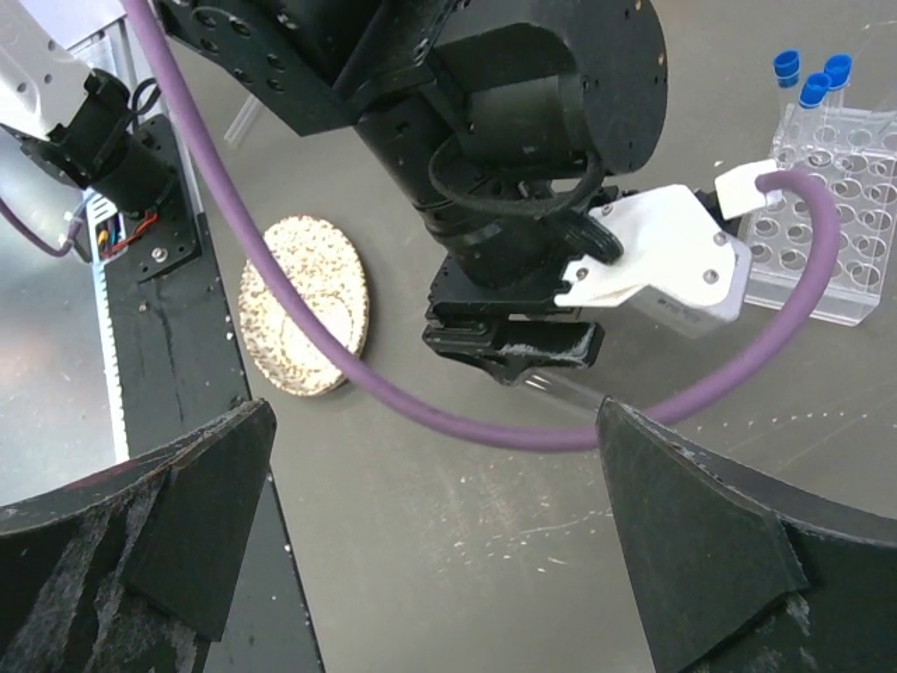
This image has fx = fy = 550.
Q1. When swapping the test tube @ (786, 63) and the round speckled disc @ (323, 265), which object travels toward the left of the frame: the test tube @ (786, 63) or the round speckled disc @ (323, 265)?
A1. the test tube

Q2. If the arm must stay on the far side of the test tube @ (786, 63) from the round speckled disc @ (323, 265), which side of the test tube @ (786, 63) should it be on, right or left?
A2. right

Q3. With depth measured from the camera, does `depth(the test tube @ (786, 63)) < depth(the round speckled disc @ (323, 265))` hold?
A3. yes

Q4. If you pan a magnifier upward starting at the photo's bottom edge, which of the test tube @ (786, 63) or the round speckled disc @ (323, 265) does it pass over first?
A4. the round speckled disc

Q5. Starting at the camera, which would the arm touch after the shorter straight move, the round speckled disc @ (323, 265) or the test tube @ (786, 63)?
A5. the test tube

